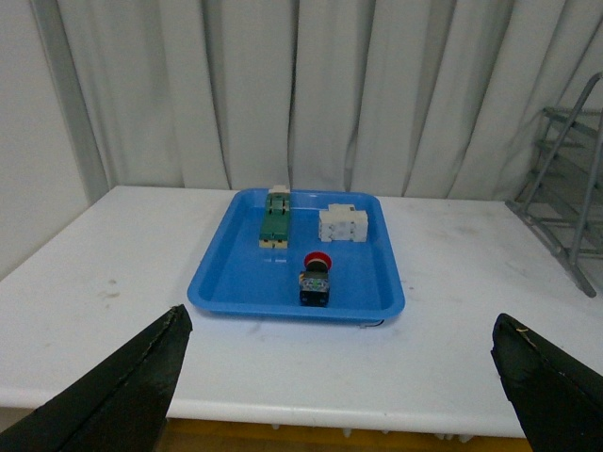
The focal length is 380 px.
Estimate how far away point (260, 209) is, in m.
0.707
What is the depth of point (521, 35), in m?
0.570
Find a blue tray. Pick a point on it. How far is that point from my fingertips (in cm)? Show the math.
Where the fingertips would meet: pixel (334, 310), depth ≈ 10.2 cm
Blue tray: pixel (236, 283), depth ≈ 51.7 cm
Ahead = object depth - fingertip depth = 51.7 - 10.2 = 41.5 cm
Right of the fingertips ≈ -9.7 cm
Down from the fingertips ≈ 5.1 cm
Total distance = √(ahead² + right² + down²) = √(41.5² + (-9.7)² + 5.1²) = 42.9 cm
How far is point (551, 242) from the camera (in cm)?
61.2
